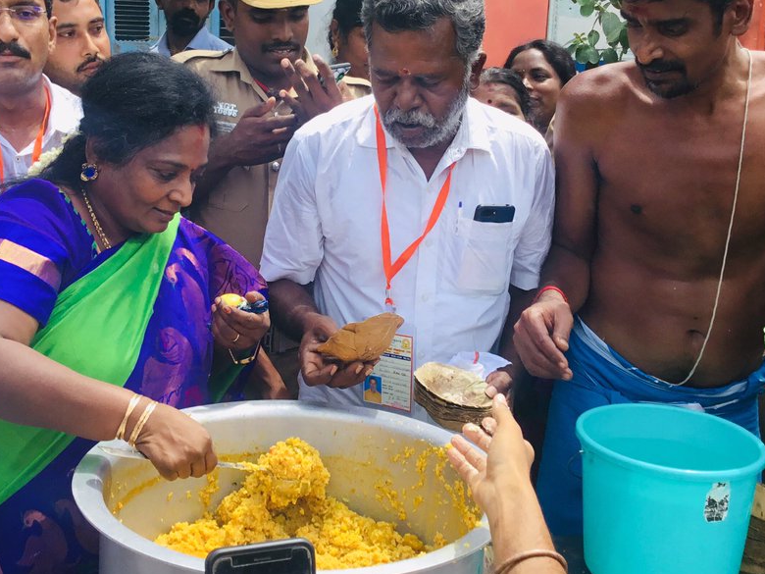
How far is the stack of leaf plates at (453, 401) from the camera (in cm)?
206.8
